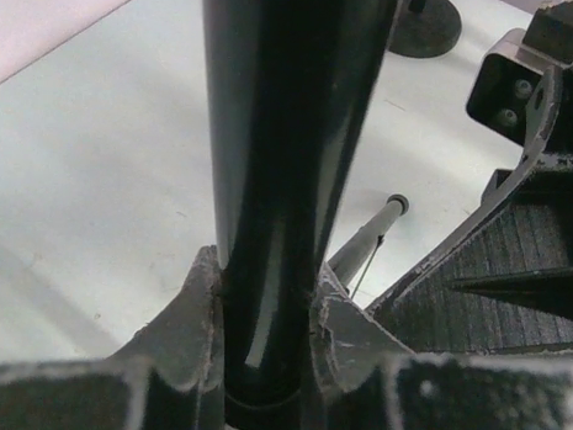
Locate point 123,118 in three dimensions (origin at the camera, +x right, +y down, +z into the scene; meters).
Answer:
(-0.151, -0.090, 0.488)

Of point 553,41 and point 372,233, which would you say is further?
point 372,233

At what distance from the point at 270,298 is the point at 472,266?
0.258ft

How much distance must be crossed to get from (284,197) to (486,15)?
64.0 cm

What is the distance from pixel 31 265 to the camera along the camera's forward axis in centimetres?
40.3

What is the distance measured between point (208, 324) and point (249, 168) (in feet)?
0.118

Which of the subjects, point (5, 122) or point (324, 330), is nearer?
point (324, 330)

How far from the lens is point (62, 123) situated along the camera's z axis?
0.477 metres

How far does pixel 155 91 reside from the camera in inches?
20.02

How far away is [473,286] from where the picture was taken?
0.477ft

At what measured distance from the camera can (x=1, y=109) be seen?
18.88 inches

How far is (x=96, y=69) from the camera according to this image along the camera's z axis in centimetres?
51.7

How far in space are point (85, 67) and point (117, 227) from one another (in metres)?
0.191

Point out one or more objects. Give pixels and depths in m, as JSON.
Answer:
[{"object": "pole", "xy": [293, 88], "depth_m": 0.058}]

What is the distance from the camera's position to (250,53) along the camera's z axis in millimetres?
55

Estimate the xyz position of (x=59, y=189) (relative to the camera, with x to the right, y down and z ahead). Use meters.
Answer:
(-0.190, -0.022, 0.440)

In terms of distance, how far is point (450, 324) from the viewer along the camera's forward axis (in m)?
0.140

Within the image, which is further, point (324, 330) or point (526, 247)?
point (526, 247)
